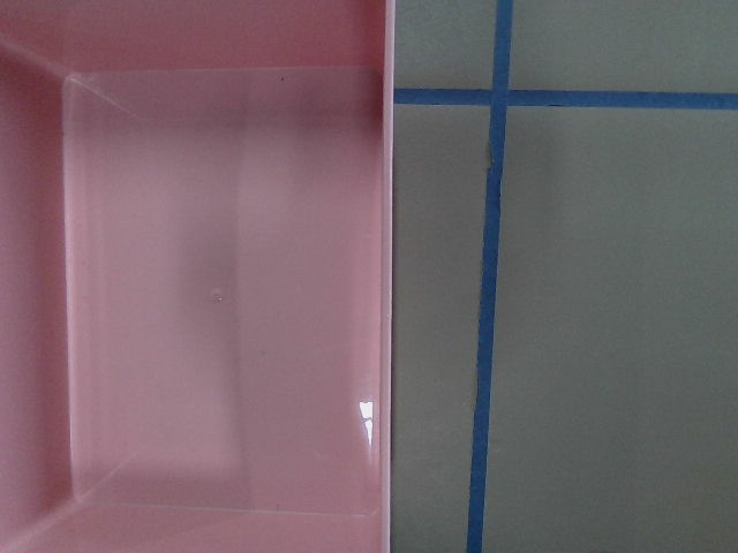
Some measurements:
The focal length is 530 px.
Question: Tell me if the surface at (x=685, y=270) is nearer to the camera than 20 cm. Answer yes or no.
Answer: no

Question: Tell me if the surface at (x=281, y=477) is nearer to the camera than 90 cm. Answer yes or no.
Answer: yes

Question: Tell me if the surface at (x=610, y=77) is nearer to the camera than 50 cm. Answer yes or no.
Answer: yes

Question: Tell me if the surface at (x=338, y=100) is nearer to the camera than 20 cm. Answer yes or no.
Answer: no

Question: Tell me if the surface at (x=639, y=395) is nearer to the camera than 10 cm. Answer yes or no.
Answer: no

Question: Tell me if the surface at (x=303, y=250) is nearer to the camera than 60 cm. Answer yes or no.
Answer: yes

